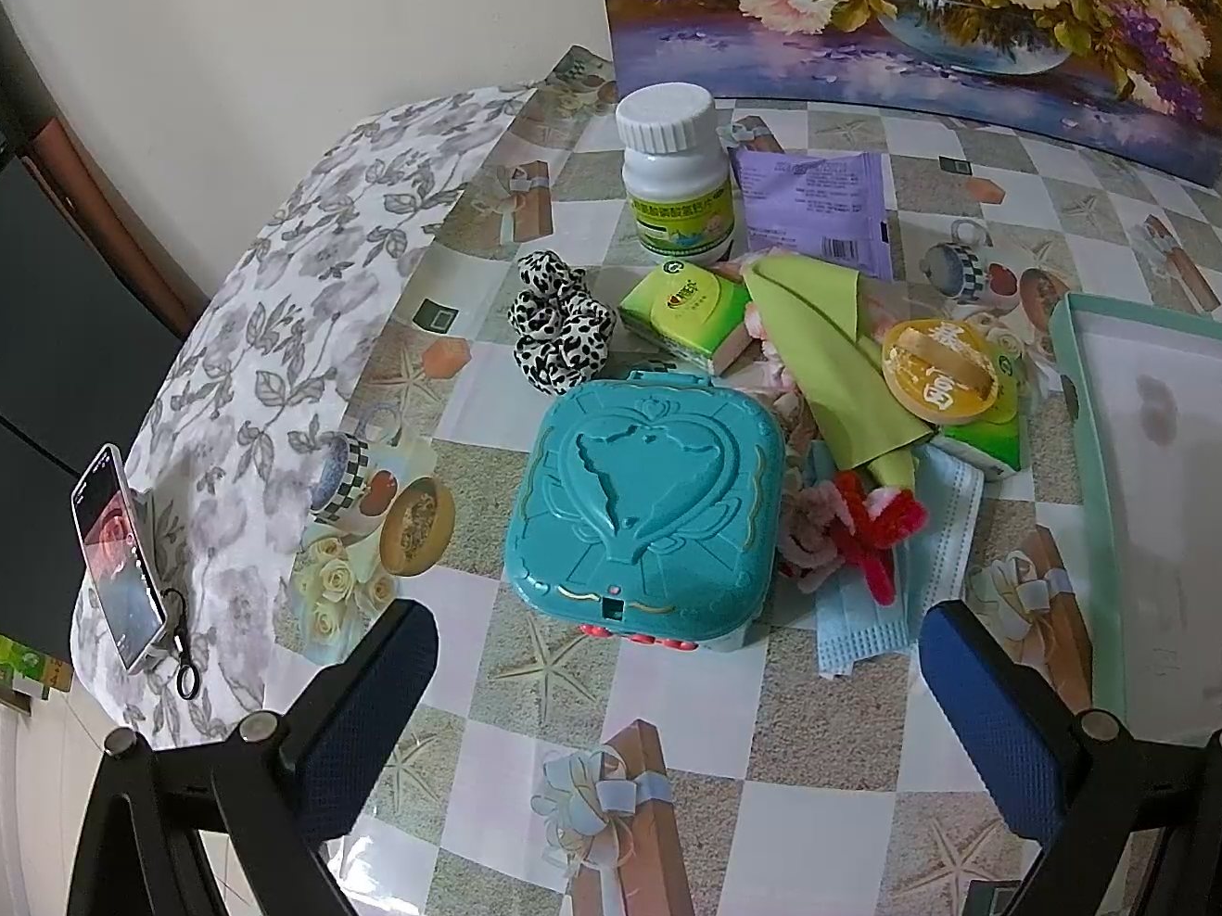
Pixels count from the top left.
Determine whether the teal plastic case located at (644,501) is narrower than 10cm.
yes
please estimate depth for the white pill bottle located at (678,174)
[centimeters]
roughly 26.9cm
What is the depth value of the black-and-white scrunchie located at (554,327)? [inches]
roughly 11.4in
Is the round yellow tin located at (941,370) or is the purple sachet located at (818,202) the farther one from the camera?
the purple sachet
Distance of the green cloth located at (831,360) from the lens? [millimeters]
roughly 222mm
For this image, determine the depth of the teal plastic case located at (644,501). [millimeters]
roughly 166mm
